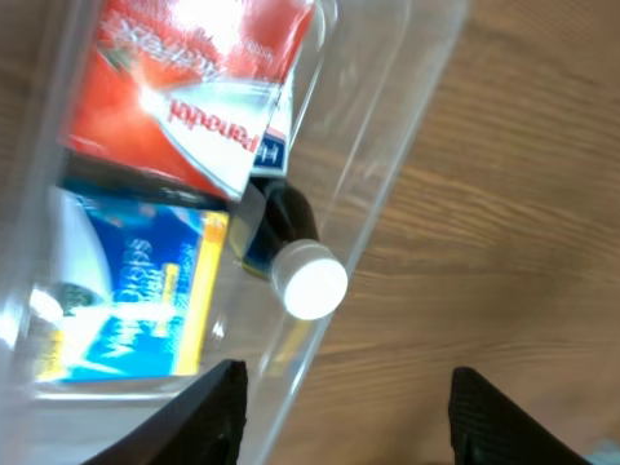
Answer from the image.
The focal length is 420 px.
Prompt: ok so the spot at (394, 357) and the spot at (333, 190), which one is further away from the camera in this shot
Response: spot at (394, 357)

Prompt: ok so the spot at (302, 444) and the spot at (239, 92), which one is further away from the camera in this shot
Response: spot at (302, 444)

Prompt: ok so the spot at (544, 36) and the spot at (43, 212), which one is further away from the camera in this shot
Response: spot at (544, 36)

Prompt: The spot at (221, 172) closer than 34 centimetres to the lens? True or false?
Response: True

